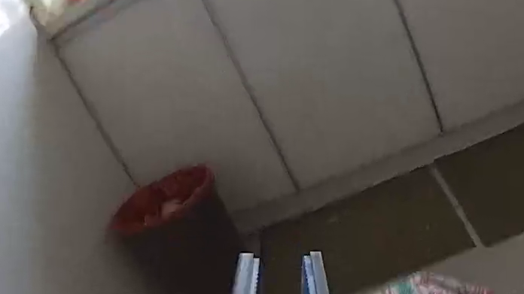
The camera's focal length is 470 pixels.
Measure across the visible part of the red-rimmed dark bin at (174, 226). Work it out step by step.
Physical size ≈ 24.2 cm
Edge pixels: (135, 261), (231, 221)
Size in pixels = √((231 - 135)² + (261 - 221)²) = 104 px
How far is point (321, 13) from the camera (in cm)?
103.2
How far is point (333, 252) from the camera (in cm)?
108.0
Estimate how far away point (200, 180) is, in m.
1.106
